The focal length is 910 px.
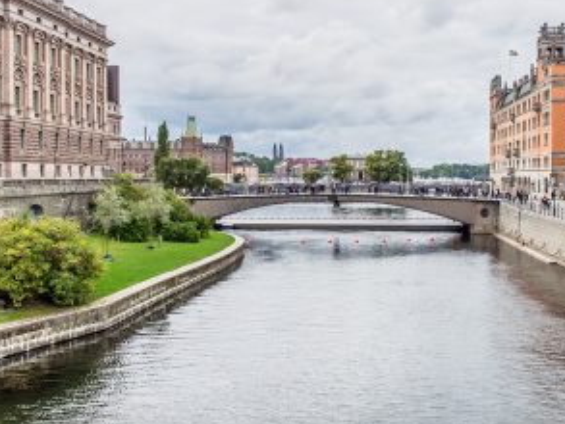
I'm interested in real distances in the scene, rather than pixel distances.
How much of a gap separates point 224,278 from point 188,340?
2635 cm

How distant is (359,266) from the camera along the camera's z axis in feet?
259

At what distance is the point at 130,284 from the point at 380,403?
28472 millimetres

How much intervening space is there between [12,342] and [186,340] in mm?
8074

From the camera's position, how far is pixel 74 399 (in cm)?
3356

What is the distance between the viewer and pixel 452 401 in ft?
104

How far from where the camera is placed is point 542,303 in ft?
181

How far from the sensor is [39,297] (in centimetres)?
4680

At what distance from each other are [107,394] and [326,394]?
811 cm

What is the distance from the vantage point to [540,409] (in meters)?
30.5

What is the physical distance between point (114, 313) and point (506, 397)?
24113 mm

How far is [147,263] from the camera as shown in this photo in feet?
223

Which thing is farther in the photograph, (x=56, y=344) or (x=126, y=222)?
(x=126, y=222)

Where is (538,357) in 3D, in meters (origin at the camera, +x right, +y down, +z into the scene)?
(11.12, 6.32, 38.91)

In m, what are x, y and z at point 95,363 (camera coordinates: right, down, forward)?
(-7.96, 6.47, 39.86)

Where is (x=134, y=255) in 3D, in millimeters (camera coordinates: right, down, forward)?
(-11644, 3406, 73075)

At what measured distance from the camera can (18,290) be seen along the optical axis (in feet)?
145

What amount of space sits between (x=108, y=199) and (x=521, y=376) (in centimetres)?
5173

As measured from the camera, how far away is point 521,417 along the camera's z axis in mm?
29609
